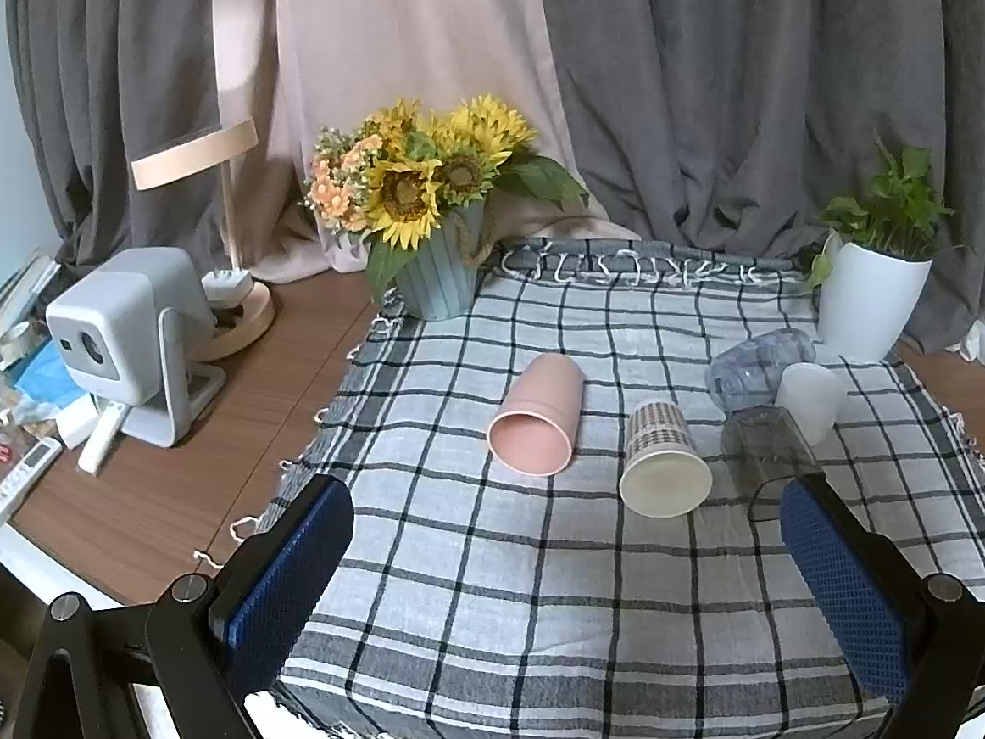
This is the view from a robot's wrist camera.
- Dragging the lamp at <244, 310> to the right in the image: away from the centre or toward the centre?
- Toward the centre.
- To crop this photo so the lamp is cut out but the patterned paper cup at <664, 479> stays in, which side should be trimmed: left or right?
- Left.
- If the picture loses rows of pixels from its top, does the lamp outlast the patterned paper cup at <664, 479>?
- No.
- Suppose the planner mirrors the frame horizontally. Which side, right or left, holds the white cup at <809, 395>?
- Left.
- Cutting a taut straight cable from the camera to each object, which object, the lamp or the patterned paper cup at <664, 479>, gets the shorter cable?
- The patterned paper cup.
